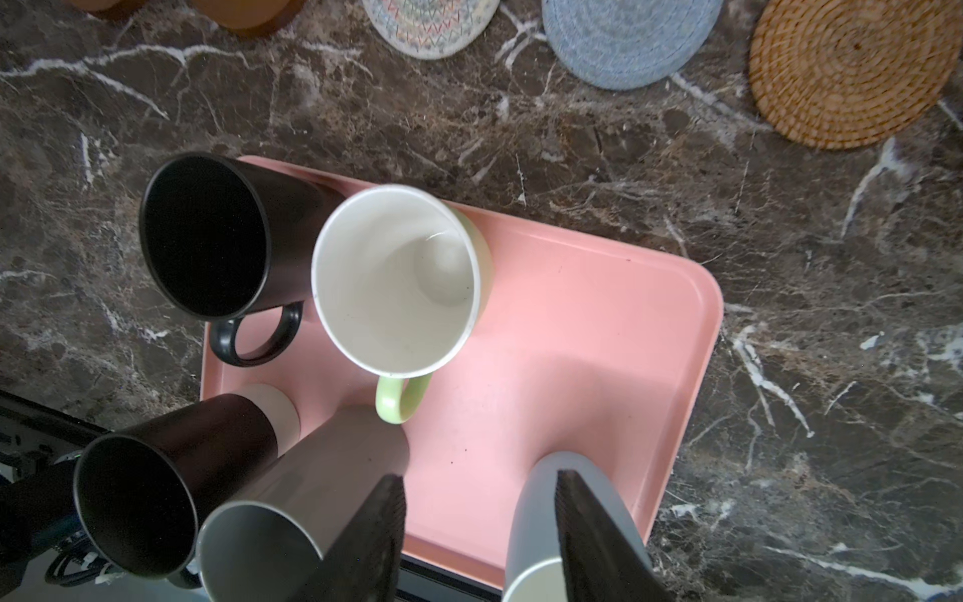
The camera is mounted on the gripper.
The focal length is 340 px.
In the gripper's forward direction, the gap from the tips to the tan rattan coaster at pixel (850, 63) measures 17.4 cm.
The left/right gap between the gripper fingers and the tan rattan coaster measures 21.6 cm right.
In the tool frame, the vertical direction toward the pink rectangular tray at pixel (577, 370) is down.
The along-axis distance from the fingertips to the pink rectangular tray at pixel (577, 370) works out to 13.9 cm.
